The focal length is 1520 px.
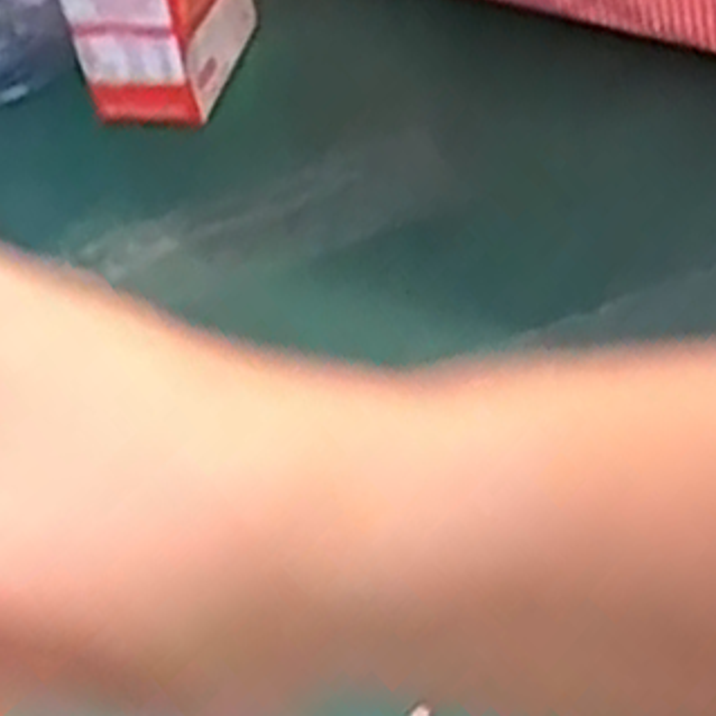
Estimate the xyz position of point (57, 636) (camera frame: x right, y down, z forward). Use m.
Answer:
(-0.038, 0.035, 0.200)

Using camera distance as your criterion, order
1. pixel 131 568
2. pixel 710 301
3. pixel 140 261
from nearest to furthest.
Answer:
pixel 131 568, pixel 710 301, pixel 140 261

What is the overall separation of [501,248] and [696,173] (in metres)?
0.069

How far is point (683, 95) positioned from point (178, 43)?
0.171 metres

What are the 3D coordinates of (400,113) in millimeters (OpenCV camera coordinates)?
(15, -85, 526)

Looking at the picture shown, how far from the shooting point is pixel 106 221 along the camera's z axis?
0.507 m

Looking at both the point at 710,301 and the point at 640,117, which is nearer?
the point at 710,301

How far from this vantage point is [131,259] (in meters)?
0.493

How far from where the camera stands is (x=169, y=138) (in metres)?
0.535

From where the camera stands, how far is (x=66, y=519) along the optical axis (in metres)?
0.203

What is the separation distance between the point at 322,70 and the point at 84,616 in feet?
1.233

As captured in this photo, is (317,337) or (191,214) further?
(191,214)

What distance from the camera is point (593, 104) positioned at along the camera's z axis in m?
0.510

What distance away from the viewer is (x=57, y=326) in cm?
22.1

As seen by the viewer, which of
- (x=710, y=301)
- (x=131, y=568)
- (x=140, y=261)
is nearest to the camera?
(x=131, y=568)

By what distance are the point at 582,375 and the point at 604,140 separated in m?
0.274

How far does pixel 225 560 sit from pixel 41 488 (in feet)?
0.084

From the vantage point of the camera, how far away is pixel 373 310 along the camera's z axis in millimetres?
459

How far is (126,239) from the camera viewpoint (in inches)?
19.68

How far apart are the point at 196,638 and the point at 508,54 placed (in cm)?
37.1

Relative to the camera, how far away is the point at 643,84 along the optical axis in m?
0.513

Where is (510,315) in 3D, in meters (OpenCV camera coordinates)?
(0.045, -0.013, 0.451)
